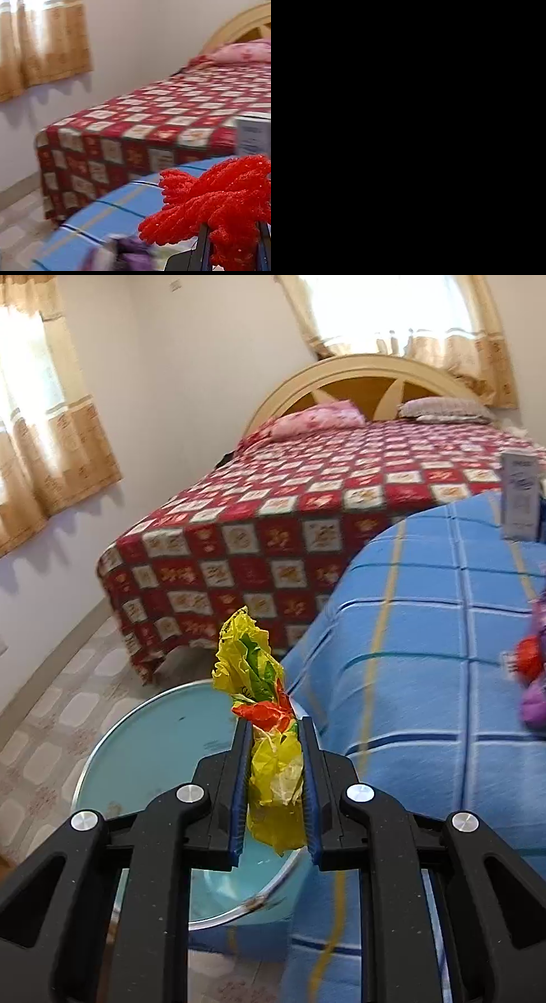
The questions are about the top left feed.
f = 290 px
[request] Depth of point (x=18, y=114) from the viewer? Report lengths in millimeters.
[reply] Point (x=18, y=114) sits about 1983 millimeters away.
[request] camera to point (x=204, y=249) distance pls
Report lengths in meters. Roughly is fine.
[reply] Approximately 0.09 meters.
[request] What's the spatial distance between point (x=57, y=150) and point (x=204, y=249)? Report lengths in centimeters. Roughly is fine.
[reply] The distance is about 114 centimeters.
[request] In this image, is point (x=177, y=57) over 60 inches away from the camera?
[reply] yes
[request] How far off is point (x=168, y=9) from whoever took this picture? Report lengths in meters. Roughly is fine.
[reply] Estimated at 2.87 meters.
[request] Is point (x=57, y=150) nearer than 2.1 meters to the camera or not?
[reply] yes
